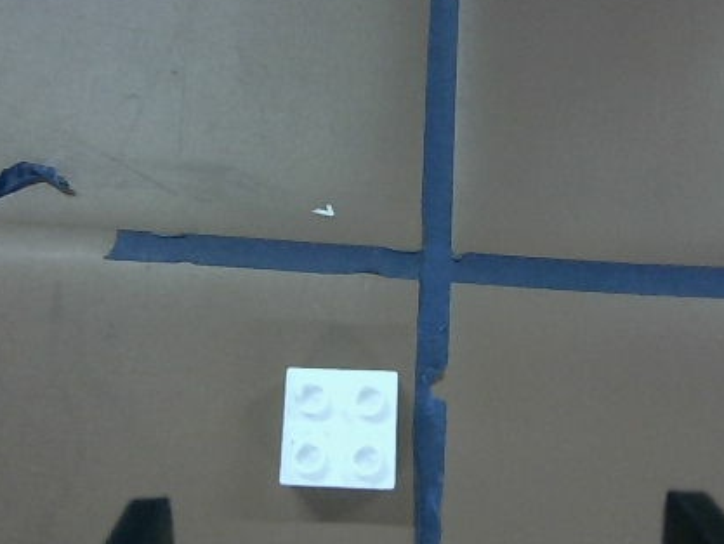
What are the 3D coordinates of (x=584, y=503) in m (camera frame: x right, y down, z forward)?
(0.064, 0.067, 0.239)

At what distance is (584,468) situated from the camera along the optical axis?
0.242 meters

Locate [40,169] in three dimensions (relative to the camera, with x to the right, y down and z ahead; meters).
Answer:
(-0.105, -0.033, 0.260)

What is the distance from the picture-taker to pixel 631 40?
0.896 ft

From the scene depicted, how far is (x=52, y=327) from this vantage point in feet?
0.828

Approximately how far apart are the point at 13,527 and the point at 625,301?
0.641 ft

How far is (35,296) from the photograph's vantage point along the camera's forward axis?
0.836 feet

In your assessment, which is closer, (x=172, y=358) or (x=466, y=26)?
(x=172, y=358)

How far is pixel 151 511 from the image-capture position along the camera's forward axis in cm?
14.1

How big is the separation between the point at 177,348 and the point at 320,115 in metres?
0.089

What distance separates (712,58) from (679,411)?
0.119 meters

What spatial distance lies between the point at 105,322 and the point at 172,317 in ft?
0.070

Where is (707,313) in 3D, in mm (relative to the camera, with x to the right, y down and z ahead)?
(107, 13, 252)

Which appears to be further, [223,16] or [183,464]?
[223,16]

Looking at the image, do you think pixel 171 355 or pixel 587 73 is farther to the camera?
pixel 587 73

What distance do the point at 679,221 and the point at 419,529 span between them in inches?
4.94

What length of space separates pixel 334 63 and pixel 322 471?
0.135 m

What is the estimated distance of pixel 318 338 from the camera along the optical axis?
251 millimetres

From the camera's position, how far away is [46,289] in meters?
0.255

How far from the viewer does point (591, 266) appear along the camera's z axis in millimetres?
255

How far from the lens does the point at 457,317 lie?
0.252m
